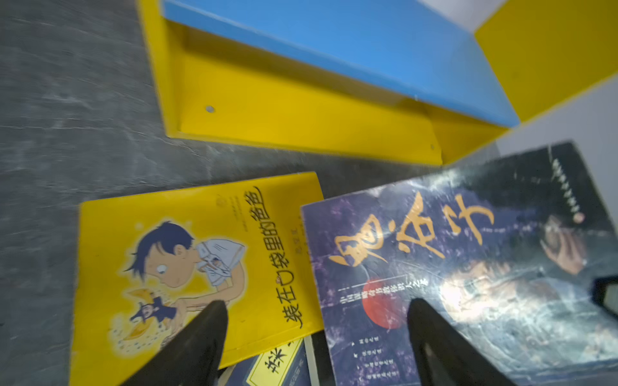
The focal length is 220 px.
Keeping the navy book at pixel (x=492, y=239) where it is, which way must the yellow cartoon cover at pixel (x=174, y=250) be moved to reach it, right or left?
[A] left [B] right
B
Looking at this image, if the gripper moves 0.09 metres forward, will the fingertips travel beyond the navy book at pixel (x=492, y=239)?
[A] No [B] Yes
B
